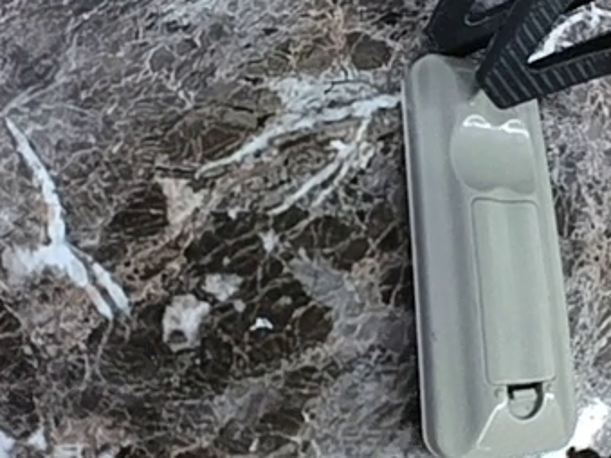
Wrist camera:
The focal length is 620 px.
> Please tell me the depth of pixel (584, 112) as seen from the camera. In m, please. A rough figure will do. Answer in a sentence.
The estimated depth of pixel (584, 112) from the camera is 0.23 meters.
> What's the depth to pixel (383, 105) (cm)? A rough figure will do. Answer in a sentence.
Measured from the camera, pixel (383, 105) is 21 centimeters away.
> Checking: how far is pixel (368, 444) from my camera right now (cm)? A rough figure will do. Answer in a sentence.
Pixel (368, 444) has a depth from the camera of 18 centimeters.
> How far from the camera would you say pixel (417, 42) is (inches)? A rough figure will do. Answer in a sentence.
Pixel (417, 42) has a depth from the camera of 9 inches.
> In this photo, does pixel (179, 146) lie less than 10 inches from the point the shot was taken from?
yes
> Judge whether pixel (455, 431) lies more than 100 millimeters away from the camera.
yes
